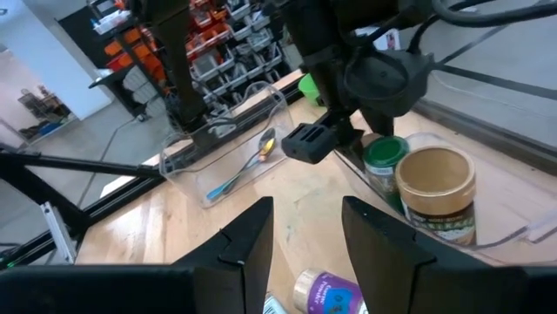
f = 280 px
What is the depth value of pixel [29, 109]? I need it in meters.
The distance from the camera to pixel [29, 109] is 4.490 m.
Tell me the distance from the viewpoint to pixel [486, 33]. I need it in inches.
Seen from the camera, pixel [486, 33] lies at a depth of 85.0 in.
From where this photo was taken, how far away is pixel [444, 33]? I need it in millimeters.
Pixel [444, 33] is at a depth of 2447 mm.
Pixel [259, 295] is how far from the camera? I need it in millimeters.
Relative to the camera, pixel [259, 295] sits at a depth of 77 mm.
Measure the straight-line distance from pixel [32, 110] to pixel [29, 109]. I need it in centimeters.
The Euclidean distance from pixel [32, 110] to pixel [29, 109] measures 4.7 cm.
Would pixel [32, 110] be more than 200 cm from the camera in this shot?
yes
